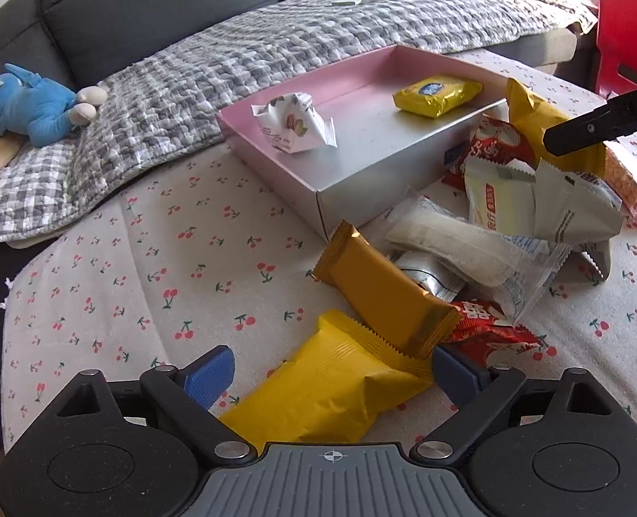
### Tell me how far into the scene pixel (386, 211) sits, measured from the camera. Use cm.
24 centimeters.

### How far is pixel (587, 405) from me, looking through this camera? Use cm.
7 centimeters.

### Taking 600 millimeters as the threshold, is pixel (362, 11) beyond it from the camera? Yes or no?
No.

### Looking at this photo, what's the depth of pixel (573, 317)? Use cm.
16 centimeters.

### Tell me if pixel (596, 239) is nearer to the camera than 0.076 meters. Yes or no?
No.

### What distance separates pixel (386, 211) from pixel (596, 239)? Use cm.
14 centimeters.

